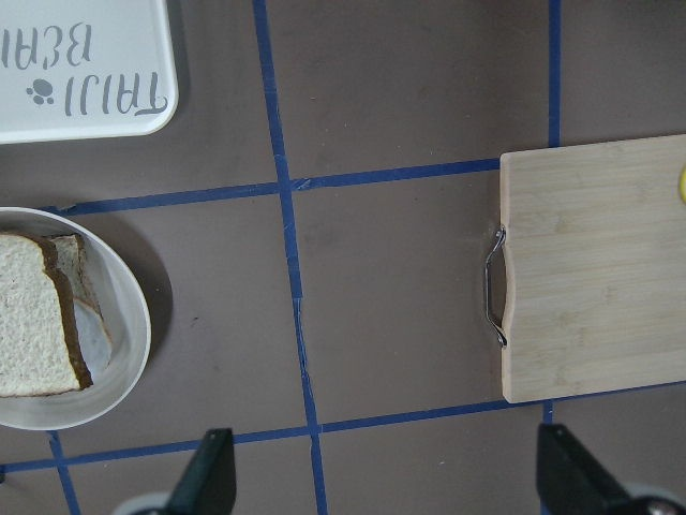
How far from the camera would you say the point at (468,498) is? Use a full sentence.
The estimated depth of the point at (468,498) from the camera is 52.1 centimeters.
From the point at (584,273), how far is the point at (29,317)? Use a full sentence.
The estimated distance from the point at (29,317) to the point at (584,273) is 47.1 centimeters.
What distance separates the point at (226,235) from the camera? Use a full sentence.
The camera sees the point at (226,235) at a depth of 43.1 centimeters.
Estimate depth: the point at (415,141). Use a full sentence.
The distance between the lens and the point at (415,141) is 42.2 centimeters.
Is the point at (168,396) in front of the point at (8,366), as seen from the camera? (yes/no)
no
